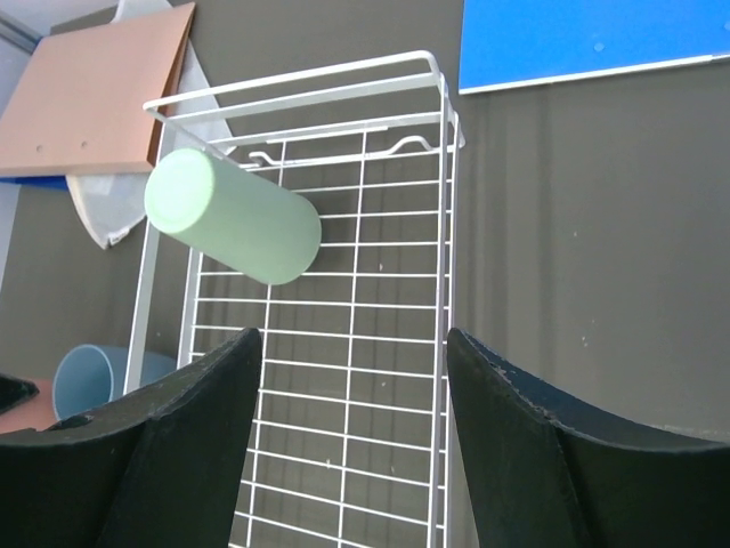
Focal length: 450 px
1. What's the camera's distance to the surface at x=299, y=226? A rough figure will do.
I'd estimate 37 cm.
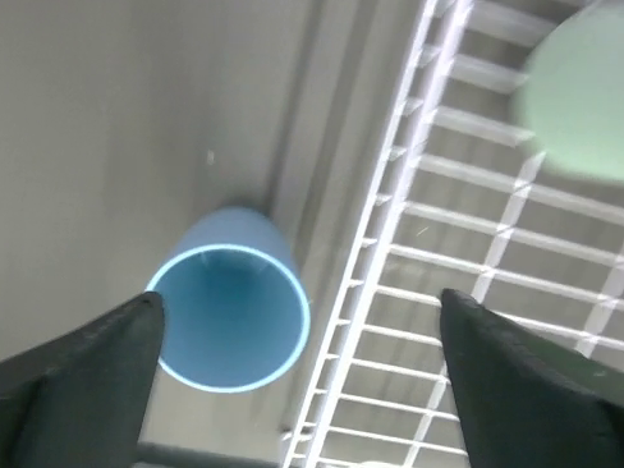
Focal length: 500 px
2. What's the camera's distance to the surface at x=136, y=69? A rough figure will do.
I'd estimate 29 cm.
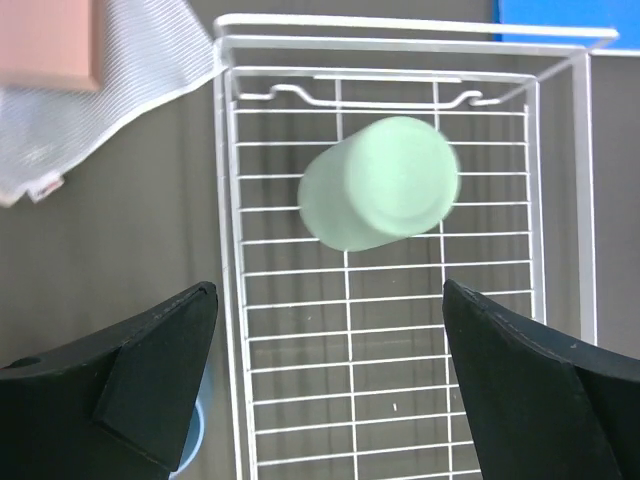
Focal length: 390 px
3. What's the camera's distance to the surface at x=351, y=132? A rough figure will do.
I'd estimate 36 cm.
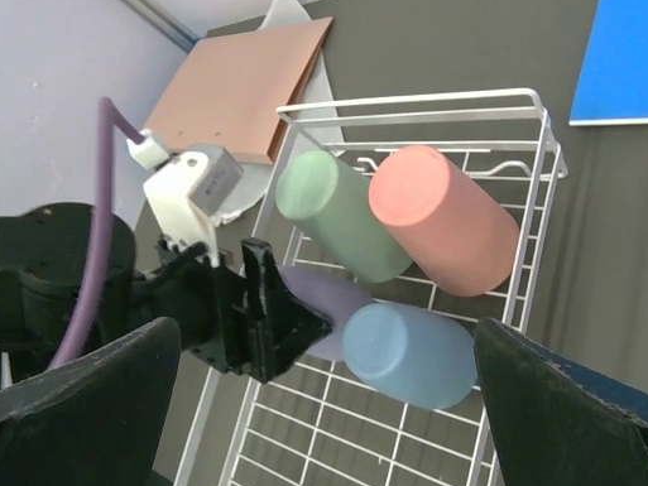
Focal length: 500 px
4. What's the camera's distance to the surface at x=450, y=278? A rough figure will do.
I'd estimate 39 cm.
